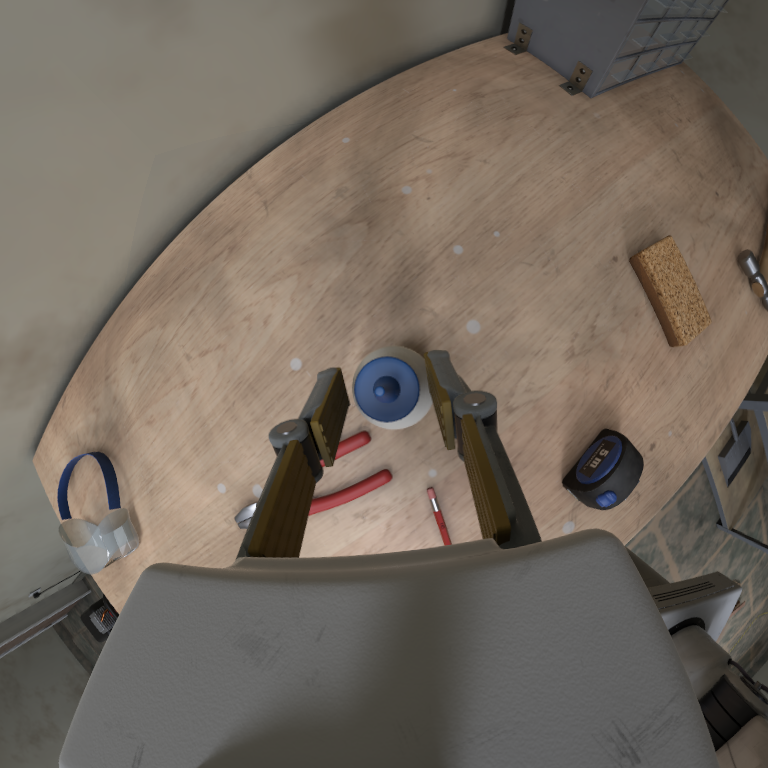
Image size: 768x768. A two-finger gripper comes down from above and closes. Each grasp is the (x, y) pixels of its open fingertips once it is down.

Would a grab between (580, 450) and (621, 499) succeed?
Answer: Yes

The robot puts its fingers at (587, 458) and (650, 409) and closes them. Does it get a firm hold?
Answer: No

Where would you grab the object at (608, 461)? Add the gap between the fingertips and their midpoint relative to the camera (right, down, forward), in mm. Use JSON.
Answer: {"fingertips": [[584, 509], [625, 429]], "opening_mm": 82, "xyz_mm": [201, 78, 254]}

